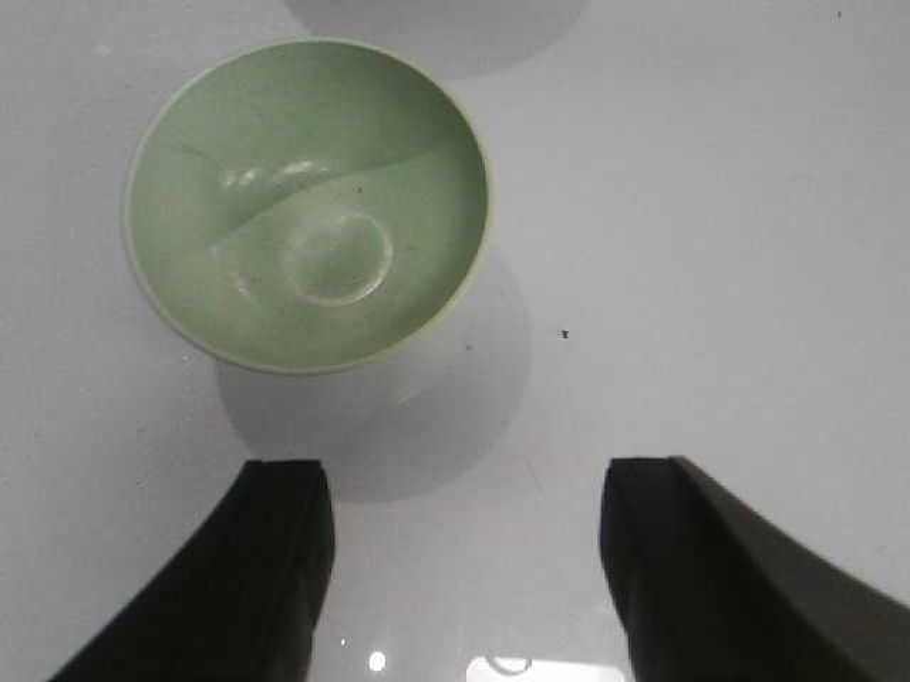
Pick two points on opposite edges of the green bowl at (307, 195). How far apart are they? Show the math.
Actual size ≈ 13.7 cm
Opposite edges: (133, 264), (480, 149)
Size in the image = √((480 − 133)² + (264 − 149)²) = 366 px
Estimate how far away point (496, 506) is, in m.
0.293
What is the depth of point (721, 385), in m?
0.312
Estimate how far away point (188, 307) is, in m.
0.268
